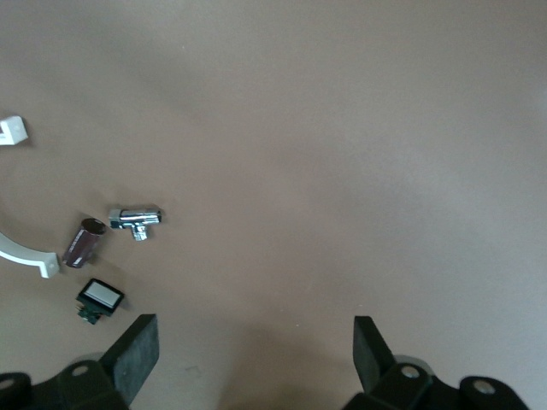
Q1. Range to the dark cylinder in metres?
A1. About 0.400 metres

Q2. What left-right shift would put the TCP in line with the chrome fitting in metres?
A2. Left by 0.159 metres

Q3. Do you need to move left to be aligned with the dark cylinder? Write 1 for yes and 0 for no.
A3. 1

